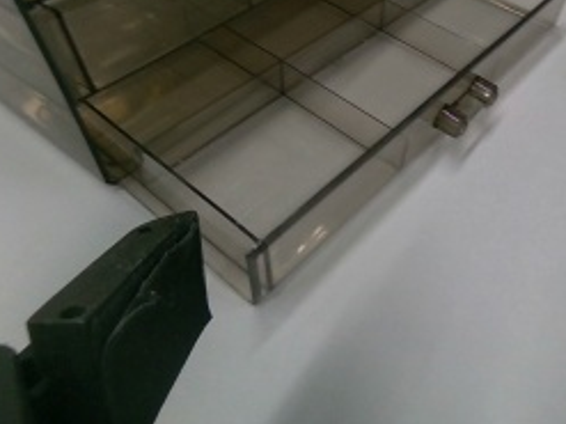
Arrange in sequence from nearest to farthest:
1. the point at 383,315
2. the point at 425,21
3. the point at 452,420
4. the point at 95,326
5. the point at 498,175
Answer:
1. the point at 95,326
2. the point at 452,420
3. the point at 383,315
4. the point at 498,175
5. the point at 425,21

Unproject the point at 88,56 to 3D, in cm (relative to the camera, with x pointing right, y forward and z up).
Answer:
(-5.9, 16.2, 4.8)

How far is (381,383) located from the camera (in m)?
0.148

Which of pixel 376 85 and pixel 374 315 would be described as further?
pixel 376 85

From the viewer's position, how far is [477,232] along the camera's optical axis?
0.178 m

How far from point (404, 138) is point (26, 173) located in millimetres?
144

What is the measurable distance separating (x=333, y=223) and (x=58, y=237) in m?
0.096

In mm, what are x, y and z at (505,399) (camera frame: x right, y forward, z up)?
(67, 142, -57)

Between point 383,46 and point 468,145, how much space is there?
76mm

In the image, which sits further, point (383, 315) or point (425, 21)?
point (425, 21)

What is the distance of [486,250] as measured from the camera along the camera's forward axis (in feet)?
0.569

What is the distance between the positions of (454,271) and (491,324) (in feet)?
0.072

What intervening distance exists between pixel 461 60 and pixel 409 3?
2.05 inches

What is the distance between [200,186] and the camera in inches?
7.77

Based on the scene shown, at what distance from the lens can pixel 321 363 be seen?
15.3 centimetres

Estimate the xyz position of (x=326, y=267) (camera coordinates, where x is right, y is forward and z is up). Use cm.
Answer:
(1.6, 17.3, -1.9)

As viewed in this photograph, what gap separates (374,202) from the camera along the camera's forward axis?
7.43 inches

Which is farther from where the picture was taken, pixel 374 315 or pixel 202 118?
pixel 202 118

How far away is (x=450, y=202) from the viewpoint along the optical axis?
0.187m

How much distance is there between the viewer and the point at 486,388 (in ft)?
0.475

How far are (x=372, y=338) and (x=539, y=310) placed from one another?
58 millimetres

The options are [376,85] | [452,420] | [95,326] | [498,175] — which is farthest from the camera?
[376,85]

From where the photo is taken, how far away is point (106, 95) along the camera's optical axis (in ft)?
0.569
